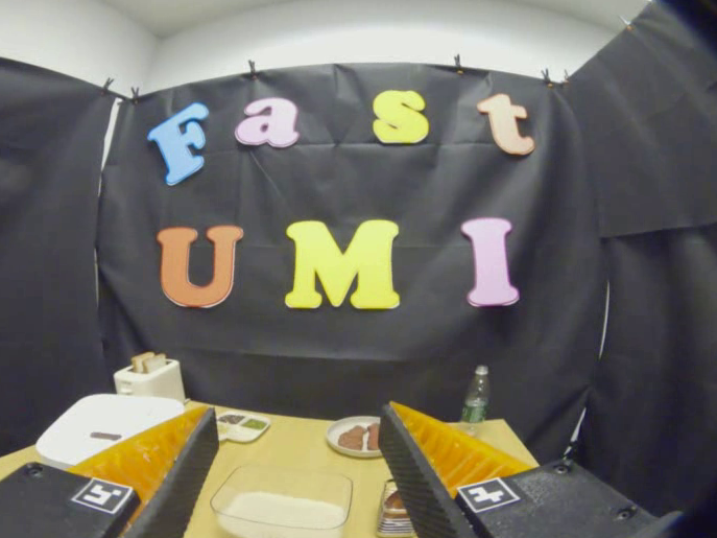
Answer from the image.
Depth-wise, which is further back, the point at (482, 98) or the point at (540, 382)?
I'd go with the point at (482, 98).
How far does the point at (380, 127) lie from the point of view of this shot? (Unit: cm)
It's 112.0 centimeters away.
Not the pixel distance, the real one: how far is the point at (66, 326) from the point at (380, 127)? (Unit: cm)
~138.2 centimeters
